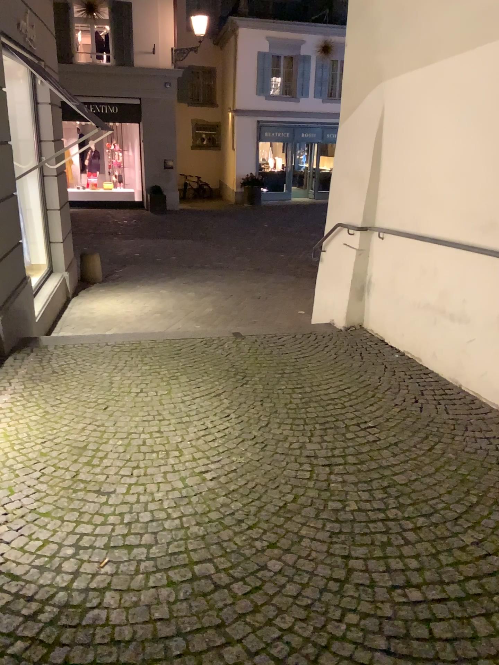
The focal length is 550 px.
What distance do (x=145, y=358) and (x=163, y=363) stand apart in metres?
0.18

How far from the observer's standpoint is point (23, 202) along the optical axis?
15.2 ft

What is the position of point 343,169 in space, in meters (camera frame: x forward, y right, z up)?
(4.87, 0.84, 1.39)

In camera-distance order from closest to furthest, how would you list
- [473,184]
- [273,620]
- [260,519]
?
1. [273,620]
2. [260,519]
3. [473,184]

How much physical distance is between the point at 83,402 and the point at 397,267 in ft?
8.01

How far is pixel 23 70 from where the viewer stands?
457 centimetres

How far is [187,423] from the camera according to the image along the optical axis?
9.61 feet

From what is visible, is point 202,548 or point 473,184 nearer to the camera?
point 202,548

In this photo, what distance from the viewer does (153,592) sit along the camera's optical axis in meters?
1.71

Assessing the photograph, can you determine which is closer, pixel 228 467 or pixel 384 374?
pixel 228 467

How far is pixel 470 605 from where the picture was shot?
1.69m

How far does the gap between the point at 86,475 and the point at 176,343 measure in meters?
2.02

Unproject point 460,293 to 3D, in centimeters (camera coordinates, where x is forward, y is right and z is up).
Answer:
(334, 129, 19)

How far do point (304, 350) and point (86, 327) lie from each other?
1842 mm

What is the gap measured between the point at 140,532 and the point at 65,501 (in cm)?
38

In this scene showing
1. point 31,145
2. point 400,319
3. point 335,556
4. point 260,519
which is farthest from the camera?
point 31,145

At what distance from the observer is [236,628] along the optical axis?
159 cm

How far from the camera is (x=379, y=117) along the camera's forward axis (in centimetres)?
431

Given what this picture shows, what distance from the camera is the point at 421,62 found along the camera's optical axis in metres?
3.67

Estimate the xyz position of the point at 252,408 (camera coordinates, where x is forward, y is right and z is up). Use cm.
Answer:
(315, 2, -47)

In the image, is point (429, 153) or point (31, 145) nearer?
point (429, 153)

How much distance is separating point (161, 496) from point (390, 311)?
262 cm

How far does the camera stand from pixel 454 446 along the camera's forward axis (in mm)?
2684
